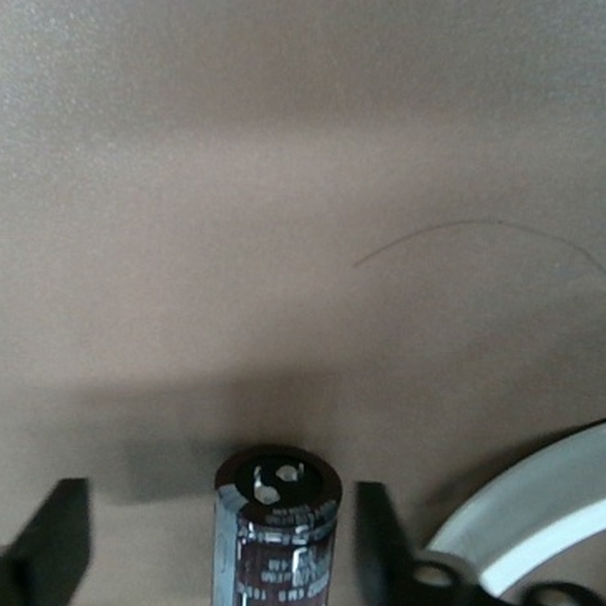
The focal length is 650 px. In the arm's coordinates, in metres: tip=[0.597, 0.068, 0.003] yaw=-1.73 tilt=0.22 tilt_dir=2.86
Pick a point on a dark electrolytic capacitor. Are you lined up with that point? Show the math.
Dark electrolytic capacitor: at (276, 576)
Spot straight below the gripper: (220, 530)
Error right in the picture ≈ 0.015 m
Error up in the picture ≈ 0.002 m
Picture right, in the arm's axes = (cos(yaw), sin(yaw)) = (cos(-1.73), sin(-1.73)) = (-0.159, -0.987)
Picture up, in the arm's axes = (-sin(yaw), cos(yaw)) = (0.987, -0.159)
Move = error right × picture right + error up × picture up = 0.015 × (-0.159, -0.987) + 0.002 × (0.987, -0.159) = (0.000, -0.015) m
New position = tip + move = (0.597, 0.068) + (0.000, -0.015) = (0.597, 0.053) m
Length of the move = √(0.000² + (-0.015)²) = 0.015 m
Lined up (within 0.02 m)? 0.015 < 0.02, so yes
